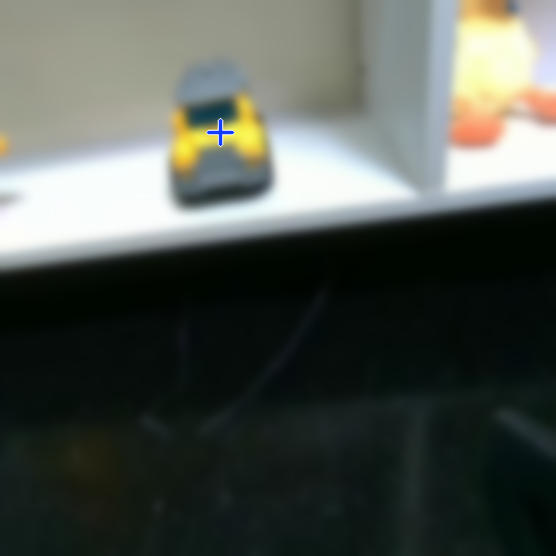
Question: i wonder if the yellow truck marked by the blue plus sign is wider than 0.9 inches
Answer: Yes

